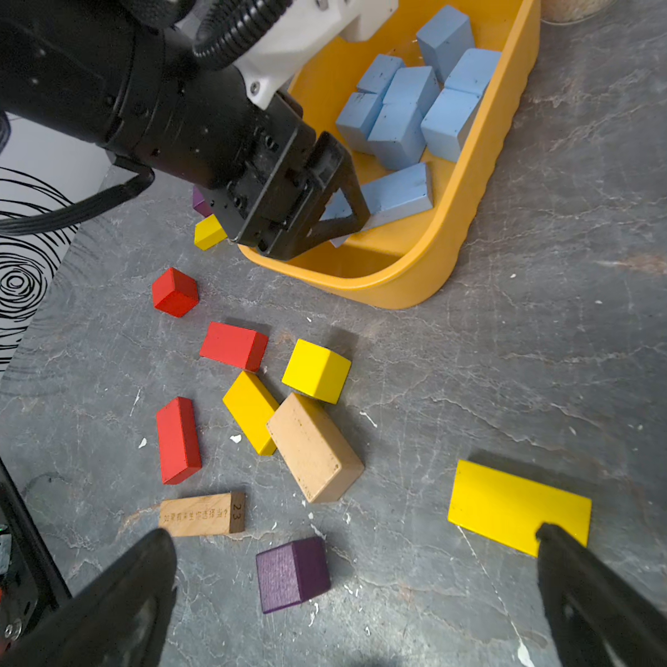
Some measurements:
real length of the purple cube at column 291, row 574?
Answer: I'd put the purple cube at column 291, row 574 at 0.040 m.
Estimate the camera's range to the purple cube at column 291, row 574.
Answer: Roughly 0.206 m.
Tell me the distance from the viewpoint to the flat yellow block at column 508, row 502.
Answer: Looks like 0.180 m.
